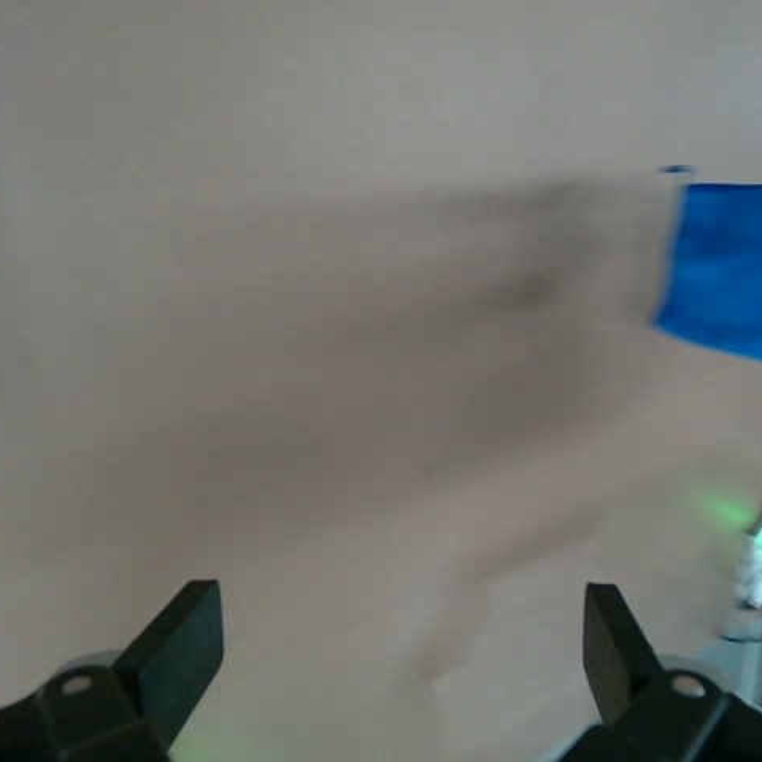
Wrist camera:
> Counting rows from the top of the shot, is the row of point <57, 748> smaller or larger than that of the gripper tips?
larger
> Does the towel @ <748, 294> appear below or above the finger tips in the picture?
above
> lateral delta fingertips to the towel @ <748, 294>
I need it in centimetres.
25.3cm right
